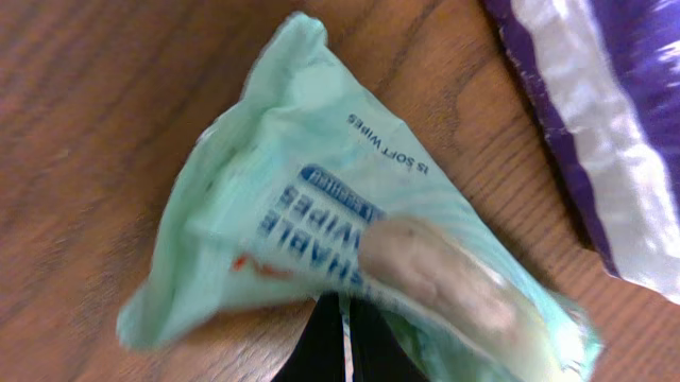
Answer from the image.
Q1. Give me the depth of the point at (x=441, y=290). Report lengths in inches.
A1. 3.9

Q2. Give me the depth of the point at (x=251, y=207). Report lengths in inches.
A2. 3.9

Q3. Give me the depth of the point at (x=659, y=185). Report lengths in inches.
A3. 3.0

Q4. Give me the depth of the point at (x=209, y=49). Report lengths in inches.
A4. 4.0

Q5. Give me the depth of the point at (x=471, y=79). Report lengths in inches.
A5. 4.3

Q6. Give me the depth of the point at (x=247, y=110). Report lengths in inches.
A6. 4.0

